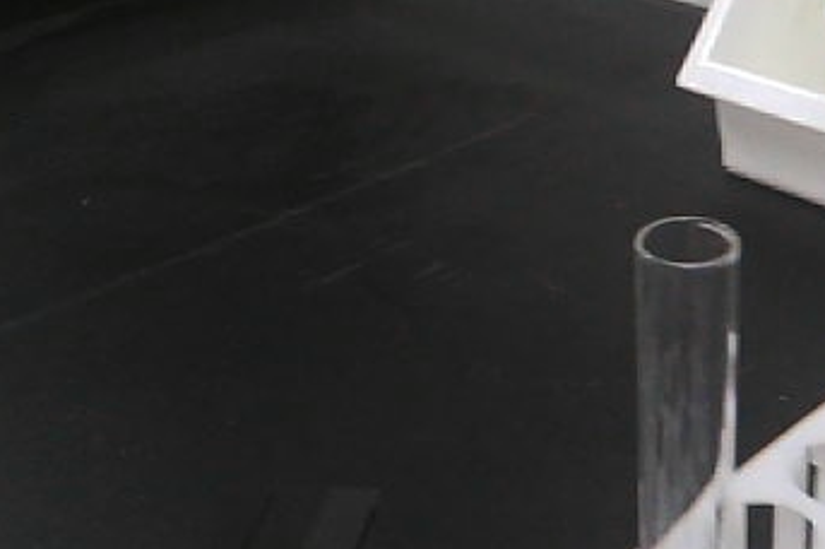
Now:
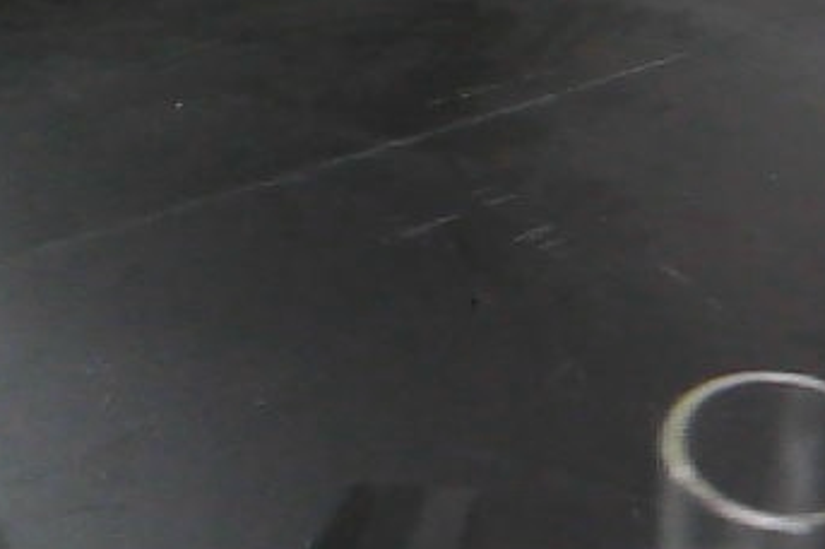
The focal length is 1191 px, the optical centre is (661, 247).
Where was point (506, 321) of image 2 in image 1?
[423, 337]
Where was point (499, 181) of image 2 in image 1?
[389, 234]
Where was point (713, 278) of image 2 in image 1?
[584, 287]
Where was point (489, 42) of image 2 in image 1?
[352, 123]
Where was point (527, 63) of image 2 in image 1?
[391, 138]
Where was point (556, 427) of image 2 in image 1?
[482, 407]
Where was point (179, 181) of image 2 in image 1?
[106, 263]
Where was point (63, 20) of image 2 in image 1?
out of view
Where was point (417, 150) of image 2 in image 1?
[312, 217]
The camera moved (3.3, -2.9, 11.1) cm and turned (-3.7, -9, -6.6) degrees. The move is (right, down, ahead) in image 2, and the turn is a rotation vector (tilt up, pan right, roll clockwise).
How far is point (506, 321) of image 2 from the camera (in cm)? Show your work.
Match in image 1: (423, 337)
Lens distortion: small
With the camera's turn undone = (423, 337) rotated by (3.7, 9, 6.6) degrees = (609, 242)
Shift in x = 609 - 506 = 103 px
Pixels from centre = 609 - 661 = -52 px
Depth = (focal length * move right - pixels from centre * move ahead) / shift = (1191 * 3.3 - (-52) * 11.1) / 103 = (3930.3 - (-577.2)) / 103 = 4507.5 / 103 = 43.8 cm
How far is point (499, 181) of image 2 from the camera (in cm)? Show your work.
Match in image 1: (389, 234)
Lens distortion: small
With the camera's turn undone = (389, 234) rotated by (3.7, 9, 6.6) degrees = (587, 138)
Shift in x = 587 - 499 = 88 px
Pixels from centre = 587 - 661 = -74 px
Depth = (focal length * move right - pixels from centre * move ahead) / shift = (1191 * 3.3 - (-74) * 11.1) / 88 = (3930.3 - (-821.4)) / 88 = 4751.7 / 88 = 54.0 cm
